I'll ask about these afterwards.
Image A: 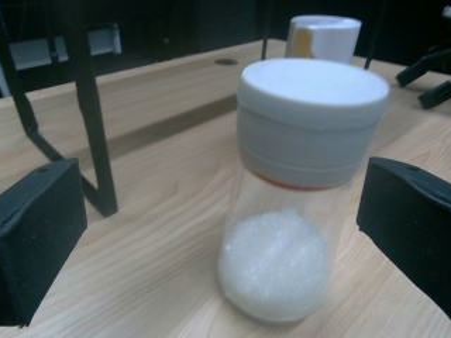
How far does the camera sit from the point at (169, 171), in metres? about 0.33 m
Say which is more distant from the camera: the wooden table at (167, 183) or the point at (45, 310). the wooden table at (167, 183)
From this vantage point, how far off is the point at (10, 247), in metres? about 0.06 m
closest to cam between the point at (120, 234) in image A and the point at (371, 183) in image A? the point at (371, 183) in image A
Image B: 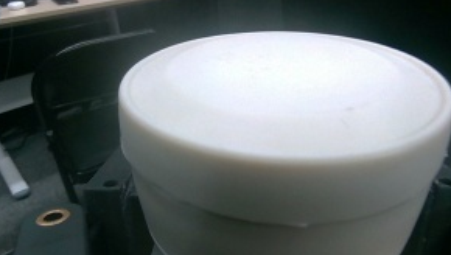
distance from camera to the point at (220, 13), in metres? about 1.19 m
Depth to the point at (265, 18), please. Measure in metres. about 1.28 m
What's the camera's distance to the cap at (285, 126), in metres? about 0.06 m
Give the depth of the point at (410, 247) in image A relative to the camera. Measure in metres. about 0.08 m
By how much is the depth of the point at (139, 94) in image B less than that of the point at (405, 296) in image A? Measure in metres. 0.15 m
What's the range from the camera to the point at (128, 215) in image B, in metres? about 0.08 m
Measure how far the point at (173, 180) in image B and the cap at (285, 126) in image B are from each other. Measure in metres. about 0.02 m
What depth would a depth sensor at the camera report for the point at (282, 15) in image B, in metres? about 1.30 m
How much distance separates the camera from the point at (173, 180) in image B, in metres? about 0.06 m
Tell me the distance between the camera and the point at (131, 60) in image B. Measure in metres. about 0.90 m
